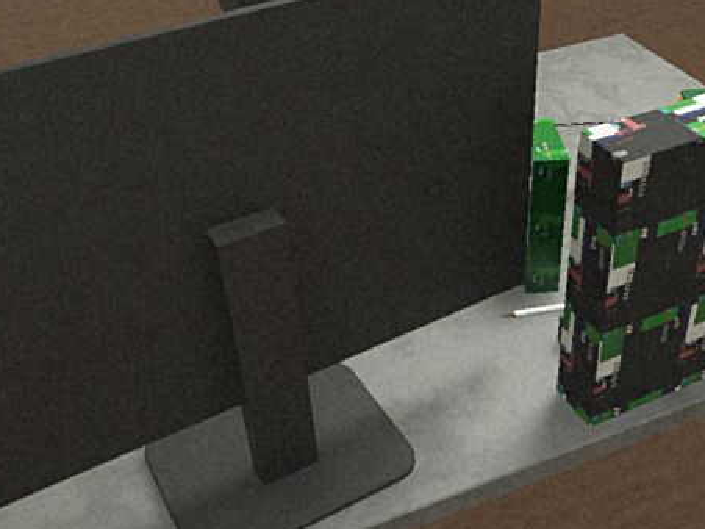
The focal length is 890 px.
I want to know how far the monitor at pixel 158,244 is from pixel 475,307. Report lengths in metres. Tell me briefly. They're about 0.448 meters apart.
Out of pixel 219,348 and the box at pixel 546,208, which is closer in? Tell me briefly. Pixel 219,348 is closer to the camera.
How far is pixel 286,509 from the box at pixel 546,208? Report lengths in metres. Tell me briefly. Around 0.408 meters, point to point.
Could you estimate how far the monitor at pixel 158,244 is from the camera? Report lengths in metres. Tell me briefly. About 0.660 meters.
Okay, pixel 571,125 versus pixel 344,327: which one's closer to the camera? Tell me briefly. It's pixel 344,327.
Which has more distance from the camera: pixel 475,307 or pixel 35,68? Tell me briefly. Pixel 475,307 is the more distant one.
